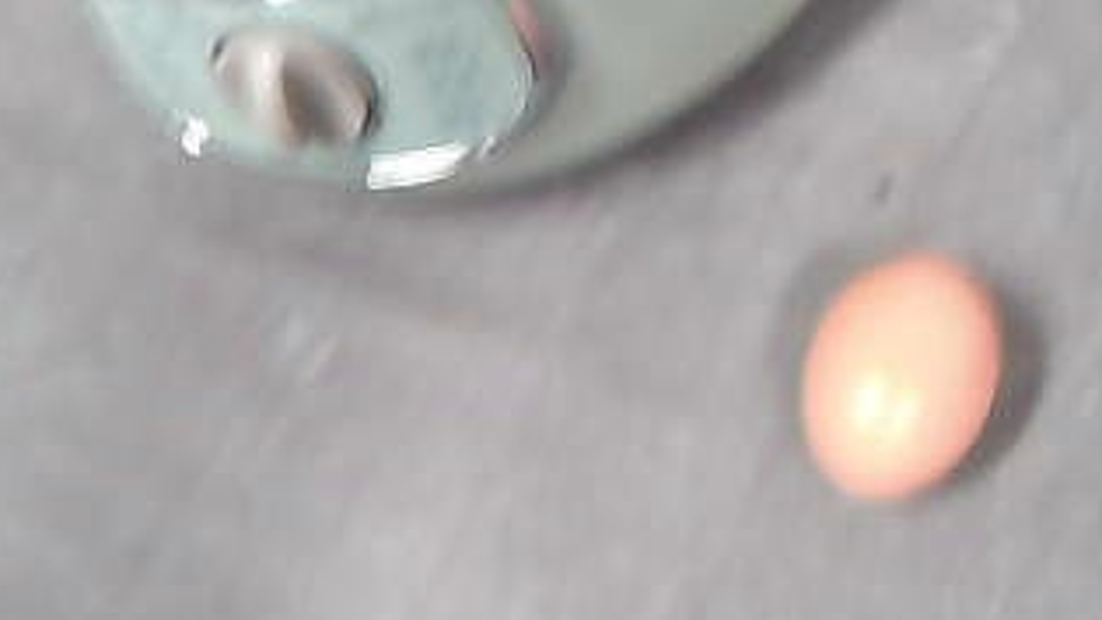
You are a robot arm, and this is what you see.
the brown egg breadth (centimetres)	4.2
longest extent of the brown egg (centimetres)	6.0
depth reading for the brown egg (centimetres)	36.2
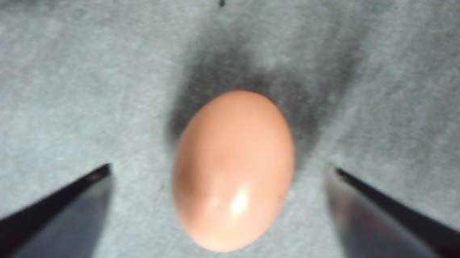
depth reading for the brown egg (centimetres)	12.3
